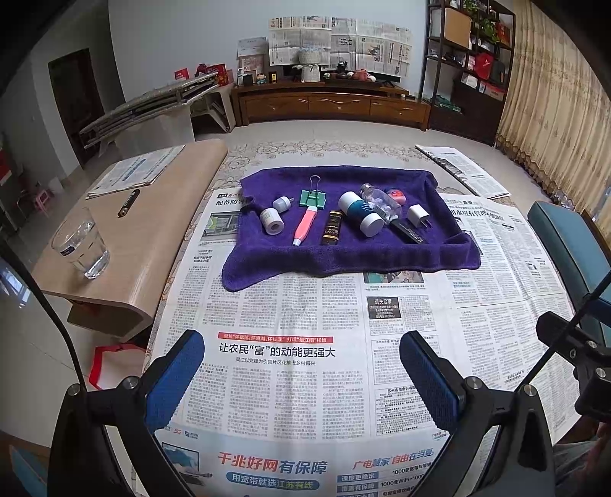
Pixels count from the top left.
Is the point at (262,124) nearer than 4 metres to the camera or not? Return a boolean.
true

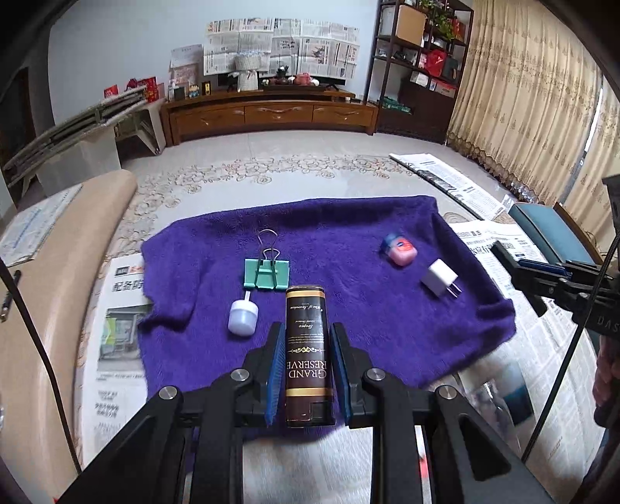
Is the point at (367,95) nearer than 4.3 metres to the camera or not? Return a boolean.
true

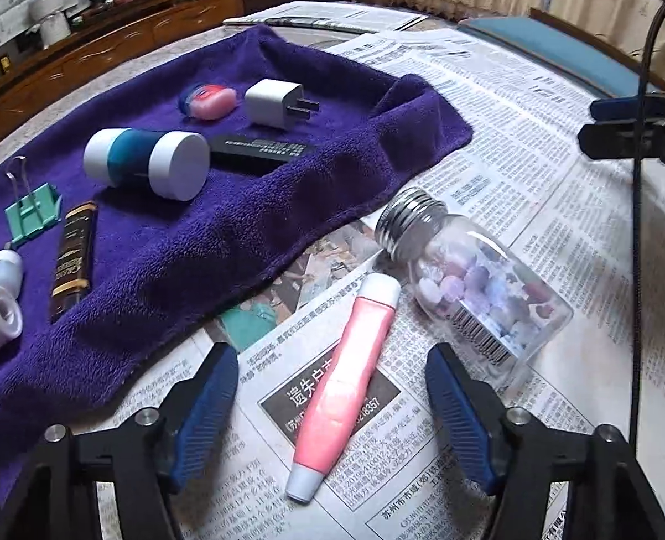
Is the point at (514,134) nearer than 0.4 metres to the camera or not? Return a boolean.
true

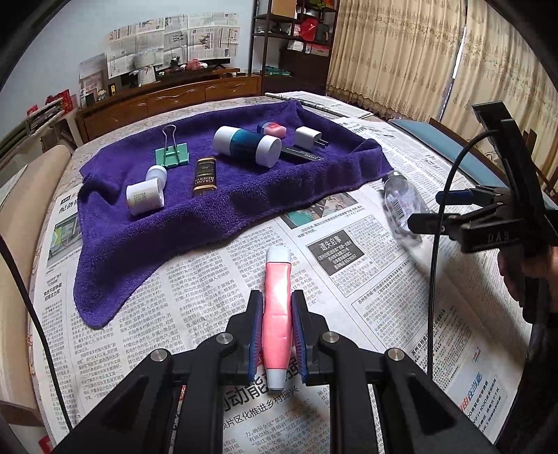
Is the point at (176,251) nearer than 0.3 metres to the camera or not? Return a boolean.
true

